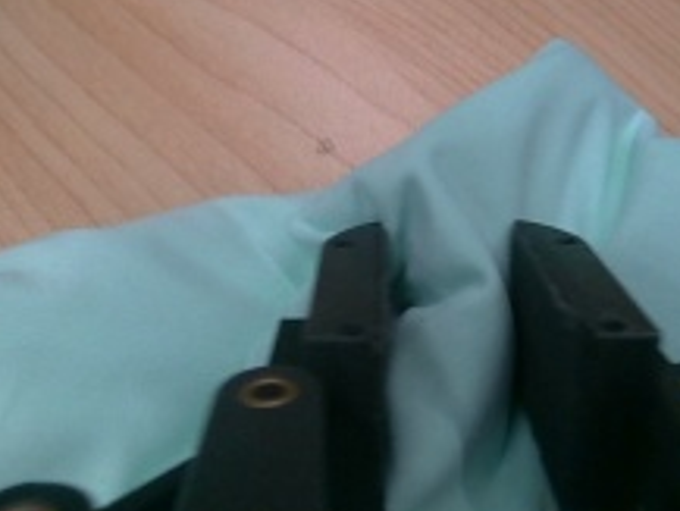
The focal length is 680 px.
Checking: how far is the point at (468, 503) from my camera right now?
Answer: approx. 8.7 cm
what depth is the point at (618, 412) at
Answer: approx. 7.3 cm
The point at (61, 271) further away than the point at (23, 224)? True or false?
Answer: false
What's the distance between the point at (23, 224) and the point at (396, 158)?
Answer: approx. 7.2 cm
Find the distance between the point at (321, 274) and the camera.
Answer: approx. 8.8 cm
